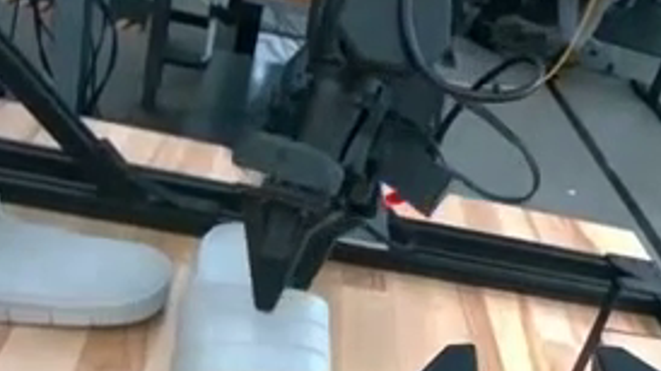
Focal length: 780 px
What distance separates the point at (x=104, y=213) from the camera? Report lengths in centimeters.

68.6

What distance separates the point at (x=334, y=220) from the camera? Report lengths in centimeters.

51.0

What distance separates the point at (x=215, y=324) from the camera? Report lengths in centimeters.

50.9

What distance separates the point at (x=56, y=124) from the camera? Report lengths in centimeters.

65.6

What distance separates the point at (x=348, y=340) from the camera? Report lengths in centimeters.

60.7

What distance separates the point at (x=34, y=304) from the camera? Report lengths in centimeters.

55.1

